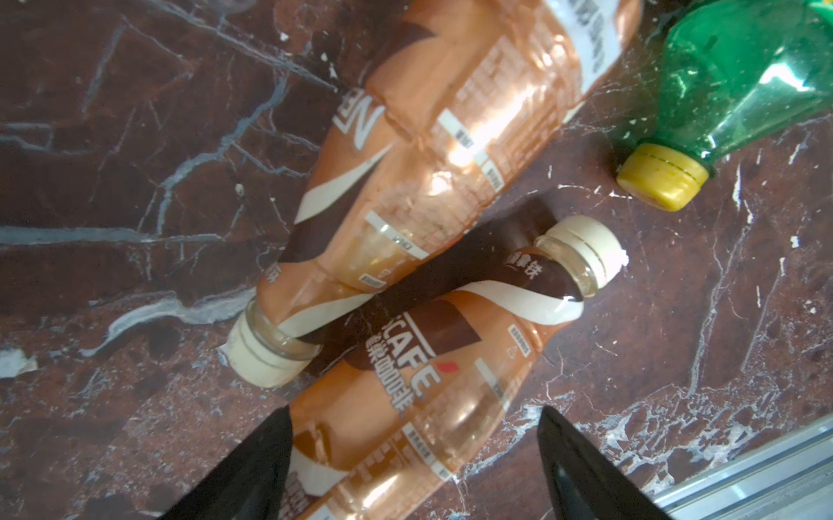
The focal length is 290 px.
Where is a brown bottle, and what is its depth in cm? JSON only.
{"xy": [484, 73], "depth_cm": 6.9}
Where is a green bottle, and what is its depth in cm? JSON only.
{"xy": [747, 58], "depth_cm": 10.5}
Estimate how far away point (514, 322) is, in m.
0.107
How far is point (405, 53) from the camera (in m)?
0.074
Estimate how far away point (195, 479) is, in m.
0.150
